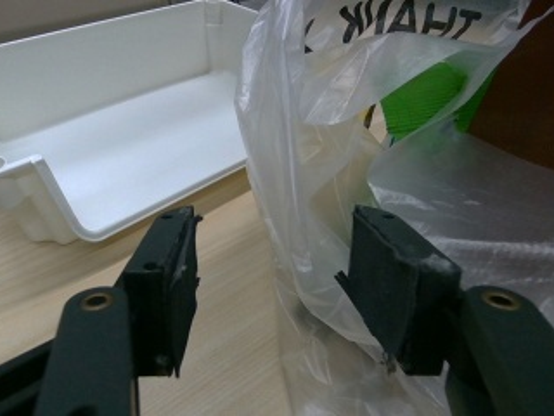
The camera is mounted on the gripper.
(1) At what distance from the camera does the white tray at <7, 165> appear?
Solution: roughly 0.186 metres
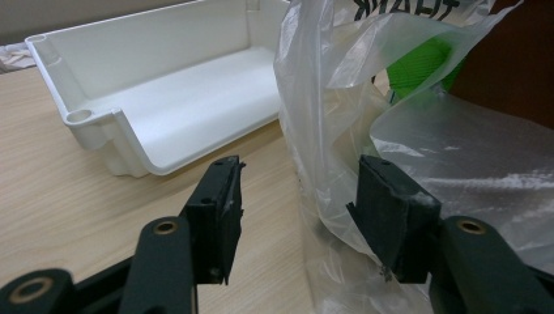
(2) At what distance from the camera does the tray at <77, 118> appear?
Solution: roughly 0.196 metres
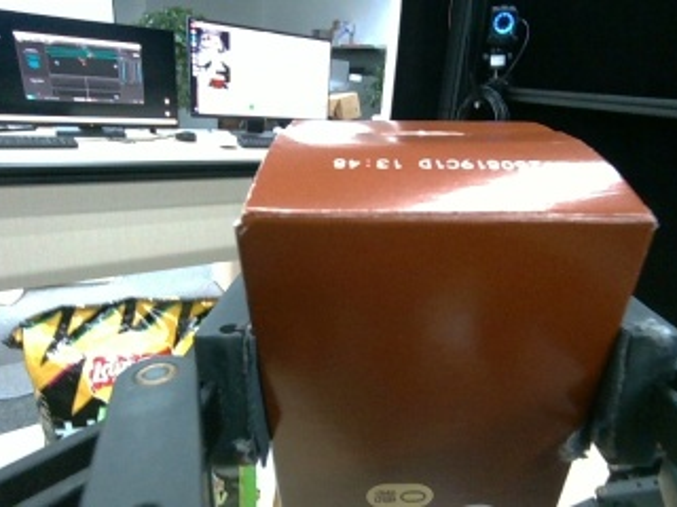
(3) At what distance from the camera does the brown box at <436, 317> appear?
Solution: roughly 0.068 metres
